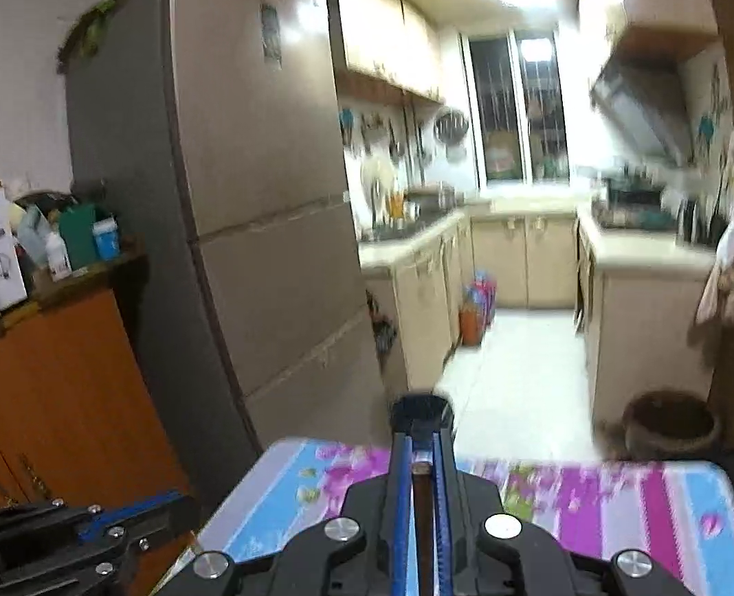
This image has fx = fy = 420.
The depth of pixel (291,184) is 998 millimeters.
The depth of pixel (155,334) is 969 millimeters.
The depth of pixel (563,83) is 2762 millimeters.
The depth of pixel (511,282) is 2986 millimeters.
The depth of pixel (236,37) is 787 millimeters.
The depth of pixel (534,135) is 3089 millimeters.
